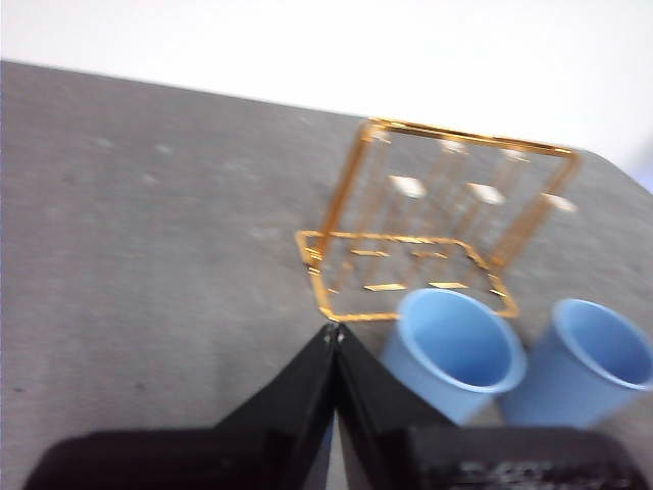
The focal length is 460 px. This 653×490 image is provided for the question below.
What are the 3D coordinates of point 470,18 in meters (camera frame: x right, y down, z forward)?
(0.226, -0.376, 0.771)

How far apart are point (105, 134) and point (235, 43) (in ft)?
0.815

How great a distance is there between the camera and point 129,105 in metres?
0.617

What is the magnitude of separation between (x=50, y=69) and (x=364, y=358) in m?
0.703

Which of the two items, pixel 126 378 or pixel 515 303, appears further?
pixel 515 303

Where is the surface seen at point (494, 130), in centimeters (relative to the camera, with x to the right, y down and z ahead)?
(32.7, -23.6, 94.9)

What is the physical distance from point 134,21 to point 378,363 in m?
0.678

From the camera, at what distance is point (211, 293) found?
1.345ft

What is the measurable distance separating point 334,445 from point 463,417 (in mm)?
97

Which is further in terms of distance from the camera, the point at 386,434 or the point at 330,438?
the point at 330,438

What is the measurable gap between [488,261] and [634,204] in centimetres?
50.2

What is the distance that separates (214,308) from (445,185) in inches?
17.27

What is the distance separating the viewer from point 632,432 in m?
0.434

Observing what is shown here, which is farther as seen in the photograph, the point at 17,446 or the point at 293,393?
the point at 17,446

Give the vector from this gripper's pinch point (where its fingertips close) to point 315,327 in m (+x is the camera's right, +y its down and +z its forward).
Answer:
(-0.016, 0.047, 0.284)

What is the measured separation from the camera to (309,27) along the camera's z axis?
70.3 centimetres

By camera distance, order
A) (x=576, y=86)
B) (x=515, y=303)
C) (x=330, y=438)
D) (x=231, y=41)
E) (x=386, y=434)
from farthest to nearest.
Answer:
(x=576, y=86)
(x=231, y=41)
(x=515, y=303)
(x=330, y=438)
(x=386, y=434)

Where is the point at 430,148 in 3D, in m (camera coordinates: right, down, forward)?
(0.166, -0.169, 0.804)

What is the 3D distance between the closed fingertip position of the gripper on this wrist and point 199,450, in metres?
0.080

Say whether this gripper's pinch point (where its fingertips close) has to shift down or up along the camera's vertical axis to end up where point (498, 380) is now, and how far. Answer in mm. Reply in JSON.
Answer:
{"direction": "down", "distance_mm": 62}

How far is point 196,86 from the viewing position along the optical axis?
70.9 cm

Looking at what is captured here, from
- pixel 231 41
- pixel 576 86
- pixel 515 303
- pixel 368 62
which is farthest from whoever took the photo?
pixel 576 86

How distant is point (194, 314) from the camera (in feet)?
1.269

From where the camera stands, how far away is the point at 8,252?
0.380 meters

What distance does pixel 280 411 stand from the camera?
8.4 centimetres

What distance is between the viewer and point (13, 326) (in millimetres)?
333

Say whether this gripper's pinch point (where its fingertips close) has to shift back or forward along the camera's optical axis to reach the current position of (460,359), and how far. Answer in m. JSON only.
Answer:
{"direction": "forward", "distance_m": 0.216}
